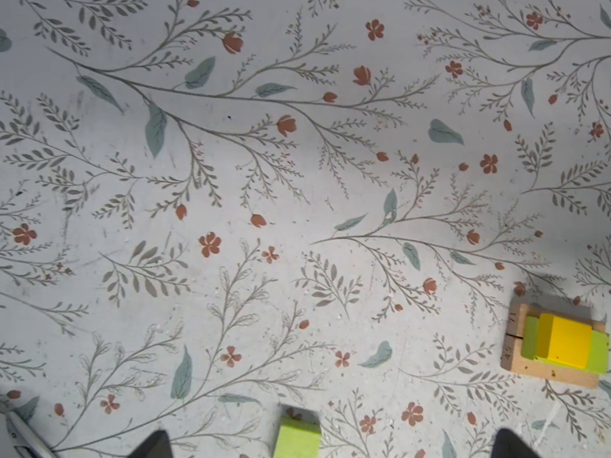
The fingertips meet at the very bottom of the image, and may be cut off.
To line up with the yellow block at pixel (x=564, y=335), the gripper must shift right.
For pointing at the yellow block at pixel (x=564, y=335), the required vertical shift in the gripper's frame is down.
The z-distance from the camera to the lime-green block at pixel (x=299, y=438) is 26 cm.
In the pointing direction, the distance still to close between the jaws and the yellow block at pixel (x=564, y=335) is 14 cm.
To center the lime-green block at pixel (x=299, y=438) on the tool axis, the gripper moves 2 cm left and 14 cm down.
